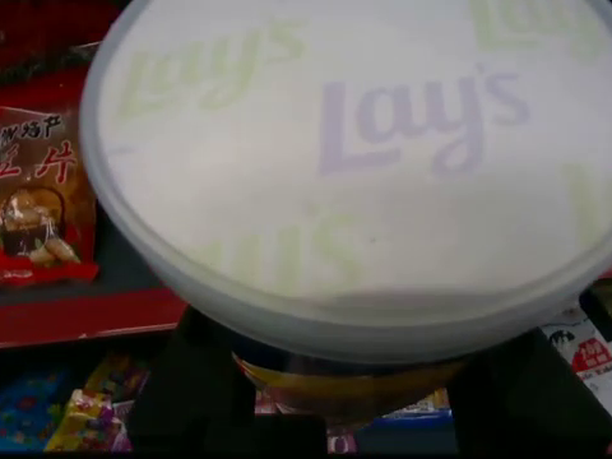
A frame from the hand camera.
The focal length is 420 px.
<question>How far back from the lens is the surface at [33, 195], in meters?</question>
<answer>0.420 meters.</answer>
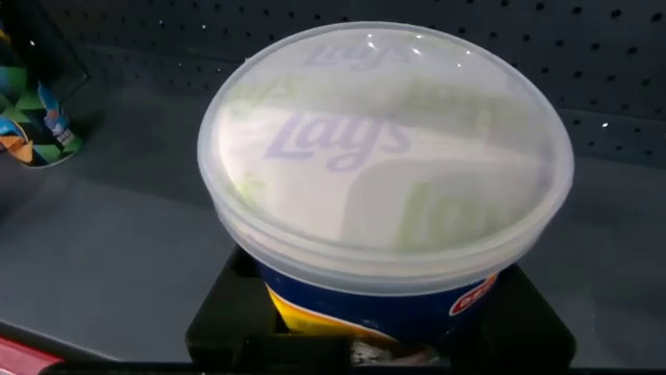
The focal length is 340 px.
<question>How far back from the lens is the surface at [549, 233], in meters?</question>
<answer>0.295 meters.</answer>
